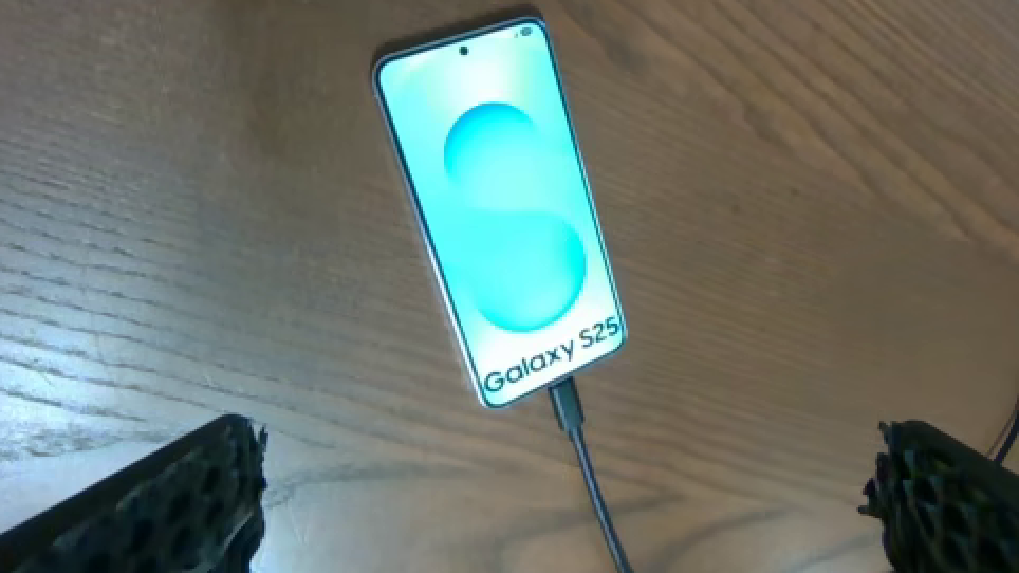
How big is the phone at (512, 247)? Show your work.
Real size ~ 14.2 cm
Edges: (454, 36), (549, 380)
Size in the image = sqrt((549 - 454)**2 + (380 - 36)**2) = 357 px
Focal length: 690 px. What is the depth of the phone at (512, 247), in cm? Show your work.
Depth = focal length * real size / size in the image = 690 * 14.2 / 357 = 27.4 cm
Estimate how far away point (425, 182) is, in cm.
25.1
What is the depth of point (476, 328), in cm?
26.8
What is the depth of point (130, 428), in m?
0.224
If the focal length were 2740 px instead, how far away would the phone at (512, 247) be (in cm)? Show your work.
Depth = focal length * real size / size in the image = 2740 * 14.2 / 357 = 109.0 cm
